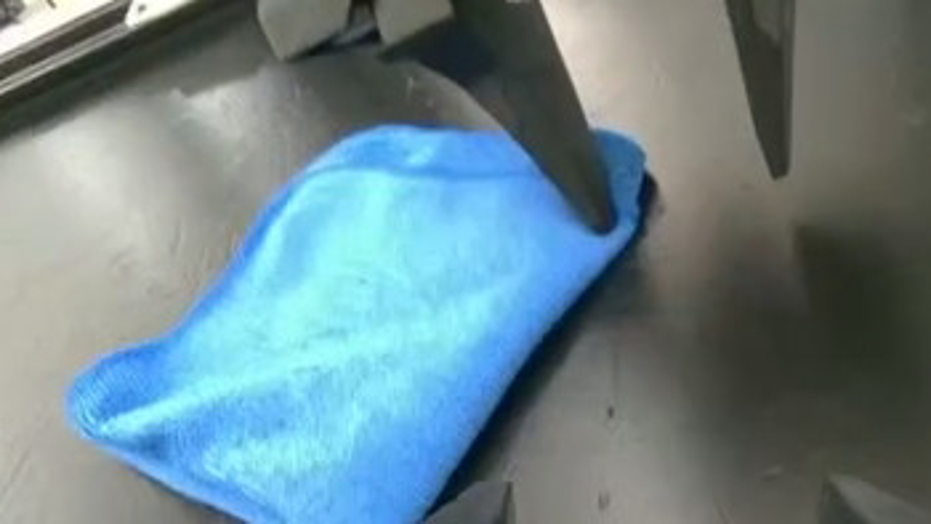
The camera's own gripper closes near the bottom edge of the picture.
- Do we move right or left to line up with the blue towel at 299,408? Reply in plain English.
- For alignment with the blue towel at 299,408, the direction of travel is left.
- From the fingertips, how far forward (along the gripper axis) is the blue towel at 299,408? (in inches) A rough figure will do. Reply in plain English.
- The along-axis distance from the fingertips to the blue towel at 299,408 works out to 5 inches.
